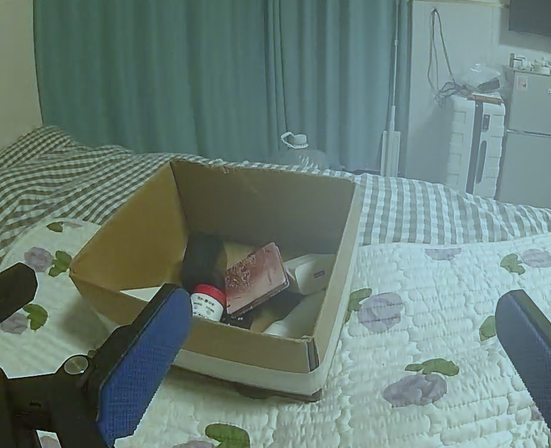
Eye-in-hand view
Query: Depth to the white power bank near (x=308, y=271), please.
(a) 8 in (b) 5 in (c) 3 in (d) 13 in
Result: d
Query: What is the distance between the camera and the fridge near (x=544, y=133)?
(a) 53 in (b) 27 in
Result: a
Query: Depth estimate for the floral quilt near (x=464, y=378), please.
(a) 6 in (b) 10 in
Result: b
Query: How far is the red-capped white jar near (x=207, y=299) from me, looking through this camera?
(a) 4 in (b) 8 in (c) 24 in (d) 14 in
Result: d
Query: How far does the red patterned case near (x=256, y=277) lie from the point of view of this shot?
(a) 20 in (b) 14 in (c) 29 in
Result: b
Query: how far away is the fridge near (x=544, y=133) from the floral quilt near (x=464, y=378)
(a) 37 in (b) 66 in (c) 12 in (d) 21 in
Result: b
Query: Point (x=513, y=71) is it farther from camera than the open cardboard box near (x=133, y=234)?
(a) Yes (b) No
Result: a
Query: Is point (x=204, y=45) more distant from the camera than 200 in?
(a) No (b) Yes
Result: a
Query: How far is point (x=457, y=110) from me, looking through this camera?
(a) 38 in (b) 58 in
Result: b
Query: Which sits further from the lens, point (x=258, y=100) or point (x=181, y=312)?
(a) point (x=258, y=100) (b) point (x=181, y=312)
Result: a
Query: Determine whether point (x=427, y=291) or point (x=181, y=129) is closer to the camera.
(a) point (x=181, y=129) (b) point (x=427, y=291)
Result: b
